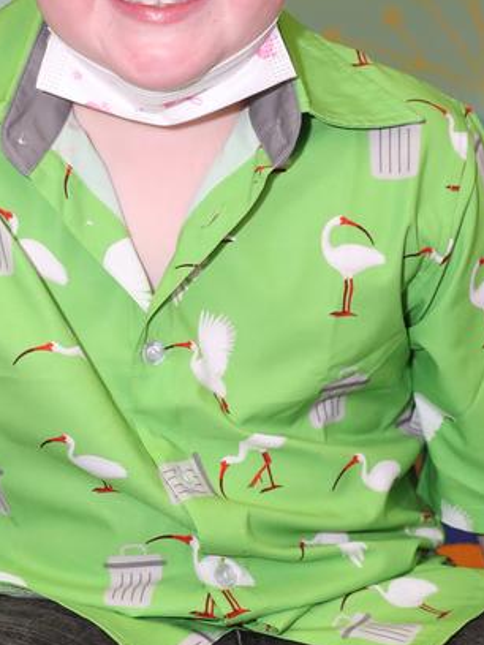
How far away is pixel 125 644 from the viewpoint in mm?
770

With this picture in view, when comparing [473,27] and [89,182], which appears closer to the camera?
[89,182]

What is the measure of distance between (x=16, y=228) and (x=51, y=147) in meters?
0.04

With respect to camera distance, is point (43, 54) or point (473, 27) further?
point (473, 27)

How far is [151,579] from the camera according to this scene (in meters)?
0.79

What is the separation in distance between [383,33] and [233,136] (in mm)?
1533

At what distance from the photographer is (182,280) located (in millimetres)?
784

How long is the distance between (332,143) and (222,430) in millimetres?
153

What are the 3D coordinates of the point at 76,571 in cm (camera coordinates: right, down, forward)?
(-8, 12, 80)

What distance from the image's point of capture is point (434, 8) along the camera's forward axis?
2.31 meters

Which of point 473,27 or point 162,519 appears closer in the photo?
point 162,519

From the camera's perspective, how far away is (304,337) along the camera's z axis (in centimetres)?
80

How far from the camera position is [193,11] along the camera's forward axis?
2.55 ft

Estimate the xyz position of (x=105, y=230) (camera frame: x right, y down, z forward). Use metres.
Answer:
(-0.06, -0.04, 0.79)

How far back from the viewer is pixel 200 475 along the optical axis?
2.61 ft

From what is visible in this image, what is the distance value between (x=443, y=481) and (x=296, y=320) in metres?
0.14

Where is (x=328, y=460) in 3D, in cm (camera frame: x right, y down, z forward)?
(4, 7, 82)

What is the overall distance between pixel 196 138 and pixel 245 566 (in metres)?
0.21

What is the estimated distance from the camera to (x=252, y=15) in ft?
2.58

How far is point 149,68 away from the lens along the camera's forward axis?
78cm

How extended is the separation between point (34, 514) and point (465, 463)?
23cm
